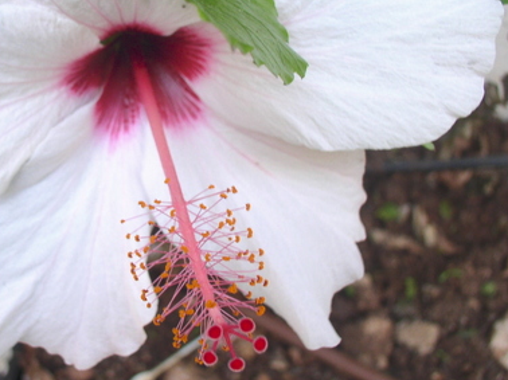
- width across the hibiscus pistil: 2 centimetres
- the pink staminal column near (179, 222) depth value: 17 centimetres
